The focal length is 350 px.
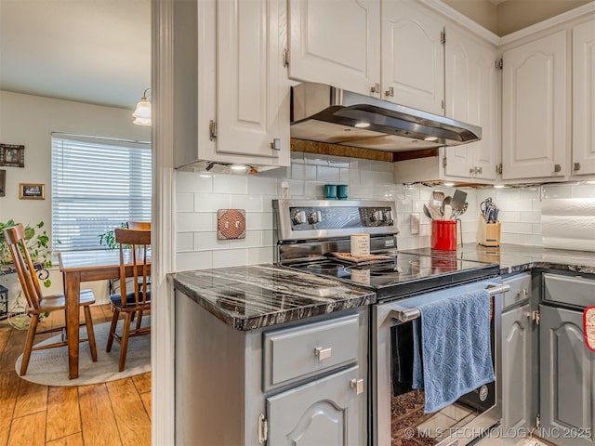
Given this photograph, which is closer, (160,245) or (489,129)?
(160,245)

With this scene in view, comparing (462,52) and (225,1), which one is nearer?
(225,1)

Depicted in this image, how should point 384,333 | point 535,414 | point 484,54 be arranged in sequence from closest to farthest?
1. point 384,333
2. point 535,414
3. point 484,54

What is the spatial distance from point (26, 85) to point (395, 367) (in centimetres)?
457

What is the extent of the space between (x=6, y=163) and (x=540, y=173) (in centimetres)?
511

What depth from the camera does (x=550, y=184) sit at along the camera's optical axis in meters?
2.28

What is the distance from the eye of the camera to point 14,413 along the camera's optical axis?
2023mm

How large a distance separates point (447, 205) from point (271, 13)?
1.56 metres

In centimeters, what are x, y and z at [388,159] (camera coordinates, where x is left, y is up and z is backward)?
(-55, 39, -216)

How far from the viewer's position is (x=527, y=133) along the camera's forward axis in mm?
2211

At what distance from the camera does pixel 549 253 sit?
2080mm

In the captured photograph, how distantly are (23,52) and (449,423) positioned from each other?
157 inches

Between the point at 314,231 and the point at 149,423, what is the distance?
1.41 metres

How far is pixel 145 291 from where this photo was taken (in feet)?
8.57

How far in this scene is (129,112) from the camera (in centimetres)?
472

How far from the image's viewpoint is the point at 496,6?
8.53ft

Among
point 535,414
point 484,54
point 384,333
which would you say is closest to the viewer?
point 384,333

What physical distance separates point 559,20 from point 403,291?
6.54 feet

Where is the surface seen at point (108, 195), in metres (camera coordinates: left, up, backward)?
(2.50, 0.36, -4.68)

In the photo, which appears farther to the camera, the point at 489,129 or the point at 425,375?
the point at 489,129

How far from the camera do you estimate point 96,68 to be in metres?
3.30

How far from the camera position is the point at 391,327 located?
1.17 metres

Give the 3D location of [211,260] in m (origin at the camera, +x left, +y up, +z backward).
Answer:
(0.37, -0.16, -1.50)
